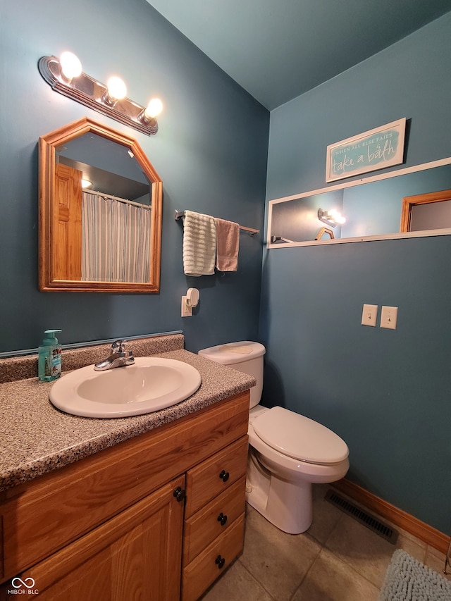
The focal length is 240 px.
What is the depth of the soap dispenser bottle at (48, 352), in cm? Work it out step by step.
Edge pixels: (49, 329), (49, 382)
Physical size ≈ 18.4 cm
Apparent size = 382 - 329 = 53 px
Depth = focal length · physical size / apparent size = 240 · 18.4 / 53 = 83.3 cm
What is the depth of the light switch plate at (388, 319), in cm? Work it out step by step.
Edge pixels: (388, 306), (388, 329)
Physical size ≈ 12.0 cm
Apparent size = 329 - 306 = 23 px
Depth = focal length · physical size / apparent size = 240 · 12.0 / 23 = 125.2 cm
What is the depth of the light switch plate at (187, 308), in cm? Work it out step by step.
Edge pixels: (185, 296), (185, 317)
Physical size ≈ 12.1 cm
Apparent size = 317 - 296 = 21 px
Depth = focal length · physical size / apparent size = 240 · 12.1 / 21 = 138.3 cm
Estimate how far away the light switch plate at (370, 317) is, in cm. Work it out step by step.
Edge pixels: (370, 304), (368, 326)
Physical size ≈ 12.1 cm
Apparent size = √((370 - 368)² + (326 - 304)²) = 22 px
Depth = focal length · physical size / apparent size = 240 · 12.1 / 22 = 132.0 cm
